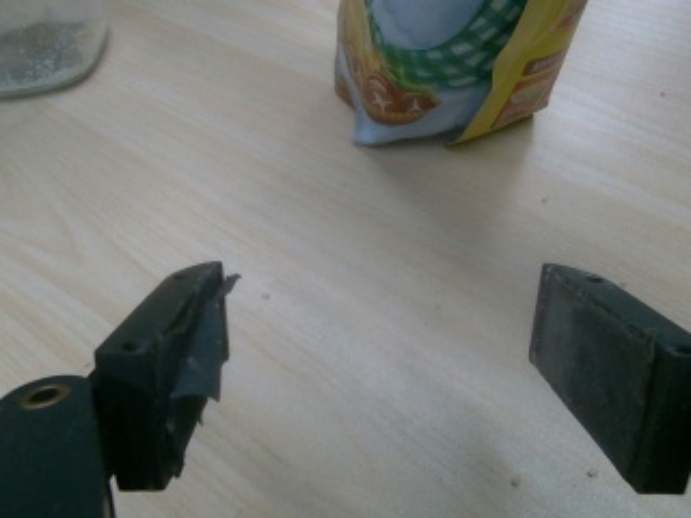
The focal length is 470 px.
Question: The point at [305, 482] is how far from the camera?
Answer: 0.13 m

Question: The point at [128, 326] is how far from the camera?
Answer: 0.07 m

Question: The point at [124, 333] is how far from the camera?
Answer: 0.07 m

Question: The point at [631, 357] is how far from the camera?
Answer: 0.07 m

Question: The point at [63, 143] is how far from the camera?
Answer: 0.21 m

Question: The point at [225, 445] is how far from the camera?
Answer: 0.13 m

